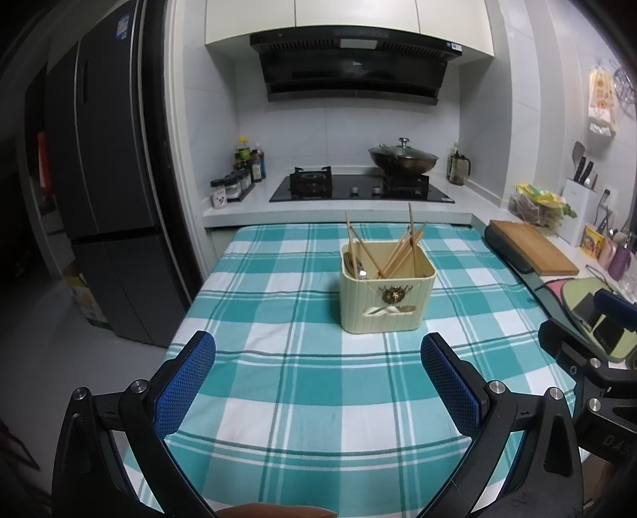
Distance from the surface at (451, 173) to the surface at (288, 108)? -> around 958 mm
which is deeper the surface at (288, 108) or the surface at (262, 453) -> the surface at (288, 108)
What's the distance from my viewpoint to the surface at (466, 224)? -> around 818 mm
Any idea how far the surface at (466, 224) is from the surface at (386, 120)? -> around 721 mm
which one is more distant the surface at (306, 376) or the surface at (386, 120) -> the surface at (386, 120)
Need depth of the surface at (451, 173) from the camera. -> around 1151 mm
